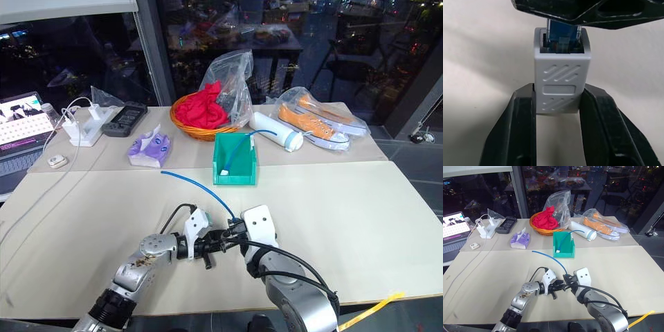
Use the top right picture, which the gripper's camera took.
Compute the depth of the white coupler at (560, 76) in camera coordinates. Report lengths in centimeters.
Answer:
Around 8.4 centimeters.
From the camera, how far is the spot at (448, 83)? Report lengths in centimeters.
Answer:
It's about 10.8 centimeters away.
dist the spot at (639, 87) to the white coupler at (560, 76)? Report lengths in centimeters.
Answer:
About 6.1 centimeters, straight-line.
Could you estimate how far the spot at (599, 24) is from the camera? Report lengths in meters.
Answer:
I'd estimate 0.068 meters.
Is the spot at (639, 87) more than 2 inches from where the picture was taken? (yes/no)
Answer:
yes
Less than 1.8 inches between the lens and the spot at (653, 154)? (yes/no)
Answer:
no
